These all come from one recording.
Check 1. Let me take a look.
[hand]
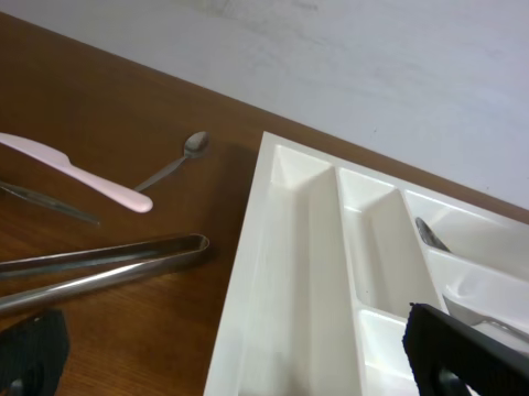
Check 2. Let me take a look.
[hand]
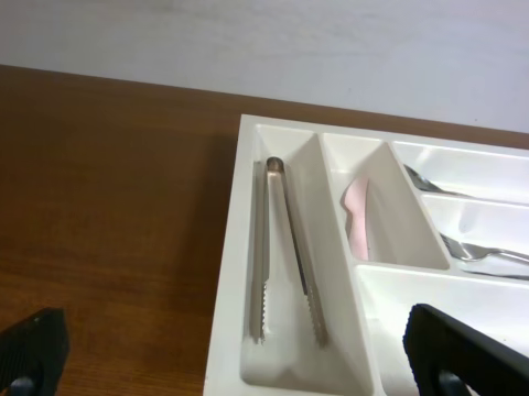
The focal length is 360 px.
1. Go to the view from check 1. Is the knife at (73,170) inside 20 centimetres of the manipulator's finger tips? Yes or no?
No.
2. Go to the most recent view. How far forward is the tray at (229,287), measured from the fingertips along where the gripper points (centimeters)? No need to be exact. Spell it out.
Eleven centimetres.
